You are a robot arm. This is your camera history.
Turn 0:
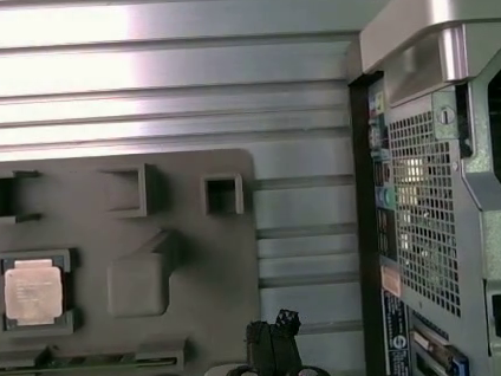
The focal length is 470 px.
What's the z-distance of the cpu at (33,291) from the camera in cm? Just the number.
35.6

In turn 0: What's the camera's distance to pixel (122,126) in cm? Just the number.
37.8

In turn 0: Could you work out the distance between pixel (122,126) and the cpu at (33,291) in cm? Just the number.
14.3

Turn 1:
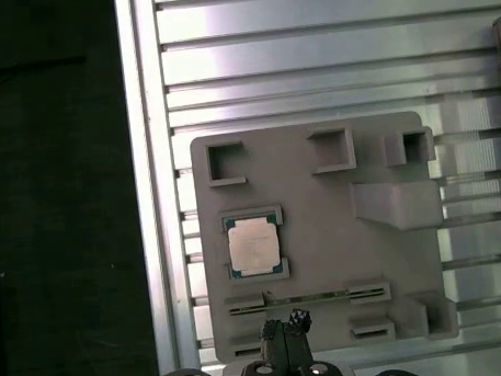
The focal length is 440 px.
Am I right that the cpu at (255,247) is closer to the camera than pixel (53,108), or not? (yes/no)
Yes.

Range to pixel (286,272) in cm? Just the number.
39.0

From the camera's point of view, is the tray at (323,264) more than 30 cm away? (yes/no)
Yes.

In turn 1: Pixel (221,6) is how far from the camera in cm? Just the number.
40.7

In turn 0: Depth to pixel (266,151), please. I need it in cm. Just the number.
38.3

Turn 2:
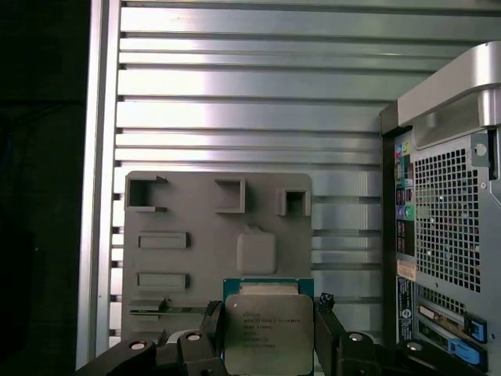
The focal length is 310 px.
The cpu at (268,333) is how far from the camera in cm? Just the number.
14.8

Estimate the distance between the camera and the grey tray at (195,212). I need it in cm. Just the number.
36.3

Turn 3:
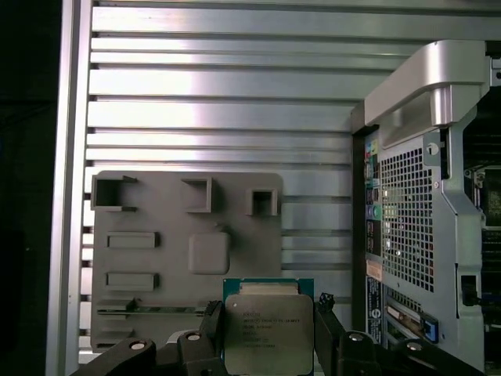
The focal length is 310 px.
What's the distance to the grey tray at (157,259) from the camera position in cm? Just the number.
35.9

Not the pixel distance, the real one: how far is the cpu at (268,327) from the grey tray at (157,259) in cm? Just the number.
24.1

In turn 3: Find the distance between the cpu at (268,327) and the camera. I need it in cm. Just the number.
14.8

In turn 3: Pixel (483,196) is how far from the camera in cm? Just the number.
35.3

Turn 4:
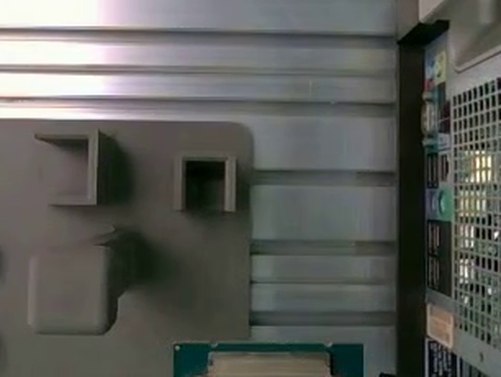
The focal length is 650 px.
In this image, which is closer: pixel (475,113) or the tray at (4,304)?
pixel (475,113)

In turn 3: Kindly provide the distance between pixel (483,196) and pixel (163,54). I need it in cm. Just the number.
41.6

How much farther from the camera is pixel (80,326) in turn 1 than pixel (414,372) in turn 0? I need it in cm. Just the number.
87.8

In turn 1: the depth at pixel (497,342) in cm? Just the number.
41.5

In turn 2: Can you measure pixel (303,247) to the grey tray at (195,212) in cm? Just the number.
13.3

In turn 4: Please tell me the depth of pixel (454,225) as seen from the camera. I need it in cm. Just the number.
31.8

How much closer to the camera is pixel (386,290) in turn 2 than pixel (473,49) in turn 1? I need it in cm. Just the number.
5.8

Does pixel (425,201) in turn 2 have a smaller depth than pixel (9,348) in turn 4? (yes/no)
Yes.

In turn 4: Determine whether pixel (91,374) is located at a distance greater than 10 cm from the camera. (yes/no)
Yes.

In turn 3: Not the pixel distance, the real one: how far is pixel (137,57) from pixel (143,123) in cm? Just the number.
8.3

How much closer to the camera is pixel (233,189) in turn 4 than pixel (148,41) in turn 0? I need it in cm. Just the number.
5.1

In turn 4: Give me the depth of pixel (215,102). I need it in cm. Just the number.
37.2

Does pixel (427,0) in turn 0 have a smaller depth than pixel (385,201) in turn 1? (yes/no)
Yes.

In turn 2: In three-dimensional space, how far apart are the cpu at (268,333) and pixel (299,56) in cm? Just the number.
33.5

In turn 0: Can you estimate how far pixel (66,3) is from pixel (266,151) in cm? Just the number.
20.5

